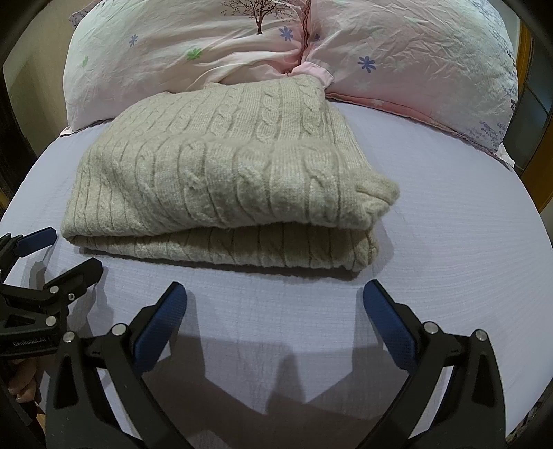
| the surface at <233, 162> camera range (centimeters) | 9.6 |
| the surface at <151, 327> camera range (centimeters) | 7.1 |
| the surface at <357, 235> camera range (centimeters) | 11.5 |
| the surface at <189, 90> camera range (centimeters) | 24.9 |
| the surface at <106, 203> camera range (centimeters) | 12.0 |
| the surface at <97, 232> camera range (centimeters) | 12.2 |
